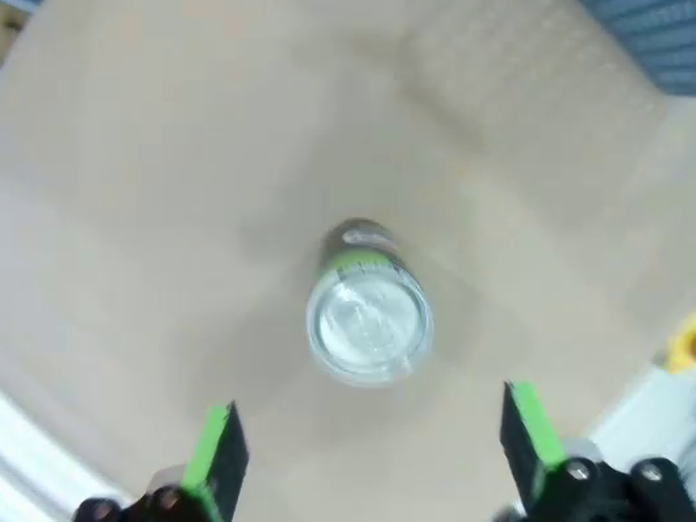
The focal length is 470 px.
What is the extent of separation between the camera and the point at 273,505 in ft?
1.280

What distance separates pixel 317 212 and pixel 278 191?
0.031 metres

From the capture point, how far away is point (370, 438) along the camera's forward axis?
14.77 inches

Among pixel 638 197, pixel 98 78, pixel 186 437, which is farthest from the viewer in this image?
pixel 186 437

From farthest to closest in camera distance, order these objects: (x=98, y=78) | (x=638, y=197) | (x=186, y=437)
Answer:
(x=186, y=437) → (x=638, y=197) → (x=98, y=78)

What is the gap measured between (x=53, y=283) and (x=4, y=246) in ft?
0.191

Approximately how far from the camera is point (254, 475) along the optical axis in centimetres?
38.2

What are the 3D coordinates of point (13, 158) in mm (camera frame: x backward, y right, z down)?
(-311, -268, -84)

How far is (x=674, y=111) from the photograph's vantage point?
31.3 cm

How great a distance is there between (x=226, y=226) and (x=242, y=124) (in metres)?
0.073

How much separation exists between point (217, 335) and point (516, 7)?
0.329 metres

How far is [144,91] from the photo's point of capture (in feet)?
0.996

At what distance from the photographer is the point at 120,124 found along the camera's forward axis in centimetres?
30.9

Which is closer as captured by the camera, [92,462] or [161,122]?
[161,122]

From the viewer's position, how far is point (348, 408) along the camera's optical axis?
367 millimetres

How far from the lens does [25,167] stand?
0.313m

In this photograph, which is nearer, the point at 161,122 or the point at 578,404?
the point at 161,122

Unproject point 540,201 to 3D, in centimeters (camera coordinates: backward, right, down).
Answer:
(-33.1, 14.2, -4.4)

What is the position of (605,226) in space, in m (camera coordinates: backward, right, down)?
(-0.336, 0.203, -0.028)

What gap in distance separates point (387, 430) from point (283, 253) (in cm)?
16.9

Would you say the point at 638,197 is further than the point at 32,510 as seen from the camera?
No

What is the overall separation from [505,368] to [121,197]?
326 mm

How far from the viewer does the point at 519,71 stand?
306 mm
